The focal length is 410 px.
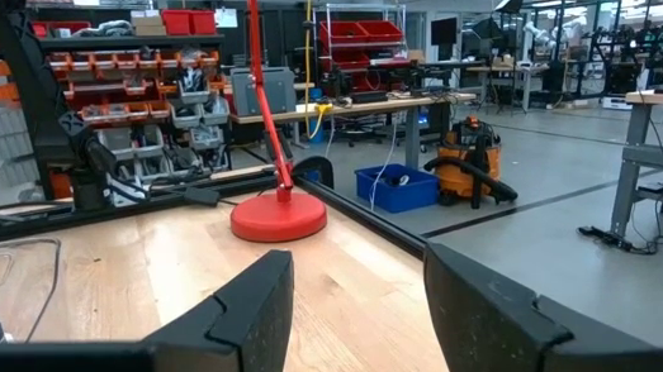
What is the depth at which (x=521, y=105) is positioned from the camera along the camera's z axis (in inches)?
218.74

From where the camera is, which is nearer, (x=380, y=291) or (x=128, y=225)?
(x=380, y=291)

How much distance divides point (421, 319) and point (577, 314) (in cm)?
33.1

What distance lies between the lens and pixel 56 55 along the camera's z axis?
187.6 cm

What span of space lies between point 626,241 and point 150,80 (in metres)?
2.63

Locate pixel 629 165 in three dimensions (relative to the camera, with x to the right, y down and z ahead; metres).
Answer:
(1.567, -0.109, 2.162)

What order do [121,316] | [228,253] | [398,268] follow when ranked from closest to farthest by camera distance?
[121,316] < [398,268] < [228,253]

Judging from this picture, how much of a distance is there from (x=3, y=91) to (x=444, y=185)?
8.811 feet

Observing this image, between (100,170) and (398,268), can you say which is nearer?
(398,268)

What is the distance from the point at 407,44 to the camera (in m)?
5.10

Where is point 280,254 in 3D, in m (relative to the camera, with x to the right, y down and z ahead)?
(-0.012, 0.016, 0.094)

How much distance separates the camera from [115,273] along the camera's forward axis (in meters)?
0.48

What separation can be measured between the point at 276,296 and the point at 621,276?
2.26 metres

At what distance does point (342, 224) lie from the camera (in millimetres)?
598

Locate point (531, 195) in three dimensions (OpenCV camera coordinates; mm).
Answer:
(1414, 68, 2898)

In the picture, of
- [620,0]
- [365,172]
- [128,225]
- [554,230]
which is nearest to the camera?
[128,225]

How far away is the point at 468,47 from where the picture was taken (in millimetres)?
5189

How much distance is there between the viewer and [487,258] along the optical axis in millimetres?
2080

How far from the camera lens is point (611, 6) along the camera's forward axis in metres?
4.96

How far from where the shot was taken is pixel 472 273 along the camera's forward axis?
0.08 m

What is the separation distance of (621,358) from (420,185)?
108.08 inches

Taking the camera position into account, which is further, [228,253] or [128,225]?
[128,225]

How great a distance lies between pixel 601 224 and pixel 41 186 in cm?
334.9
